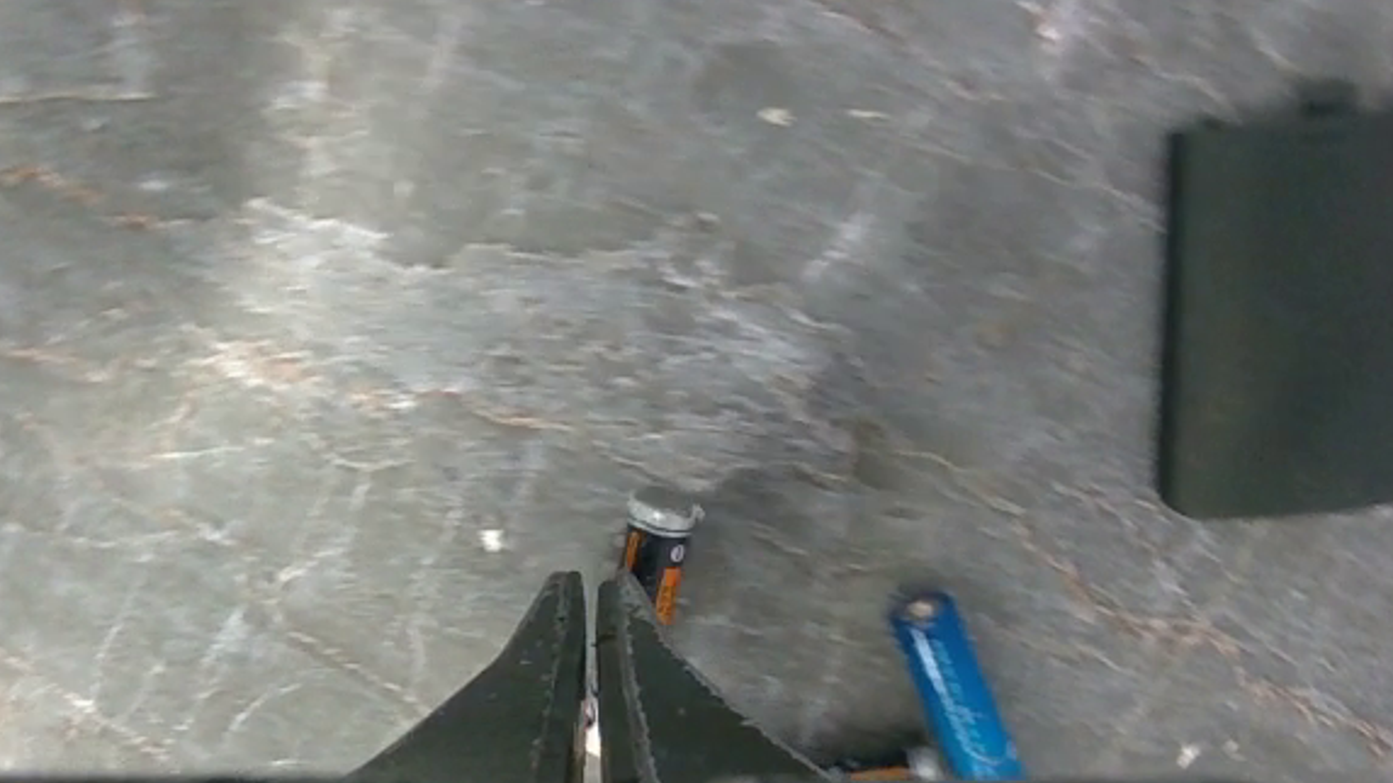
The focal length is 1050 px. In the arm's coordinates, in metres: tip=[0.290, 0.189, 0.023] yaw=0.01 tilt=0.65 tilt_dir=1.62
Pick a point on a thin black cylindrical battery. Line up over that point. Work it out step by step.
Thin black cylindrical battery: at (662, 511)
Going straight down, the gripper lands at: (596, 555)
Offset right in the picture: about 0.010 m
Offset up in the picture: about 0.008 m
Picture right, in the arm's axes = (cos(yaw), sin(yaw)) = (cos(0.01), sin(0.01)) = (1.000, 0.010)
Picture up, in the arm's axes = (-sin(yaw), cos(yaw)) = (-0.010, 1.000)
Move = offset right * picture right + offset up * picture up = 0.010 * (1.000, 0.010) + 0.008 * (-0.010, 1.000) = (0.010, 0.008) m
Goal = tip + move = (0.290, 0.189) + (0.010, 0.008) = (0.300, 0.197) m
Length of the move = sqrt(0.010^2 + 0.008^2) = 0.013 m
Already lined up (within 0.02 m)? 0.013 < 0.02, so yes
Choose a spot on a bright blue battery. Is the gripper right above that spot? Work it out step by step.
Bright blue battery: at (961, 713)
Going straight down, the gripper lands at: (596, 555)
Offset right in the picture: about 0.056 m
Offset up in the picture: about -0.022 m
Picture right, in the arm's axes = (cos(yaw), sin(yaw)) = (cos(0.01), sin(0.01)) = (1.000, 0.010)
Picture up, in the arm's axes = (-sin(yaw), cos(yaw)) = (-0.010, 1.000)
Move = offset right * picture right + offset up * picture up = 0.056 * (1.000, 0.010) + (-0.022) * (-0.010, 1.000) = (0.056, -0.021) m
Goal = tip + move = (0.290, 0.189) + (0.056, -0.021) = (0.346, 0.168) m
Length of the move = sqrt(0.056^2 + (-0.021)^2) = 0.060 m
Lined up (within 0.02 m)? 0.060 >= 0.02, so no
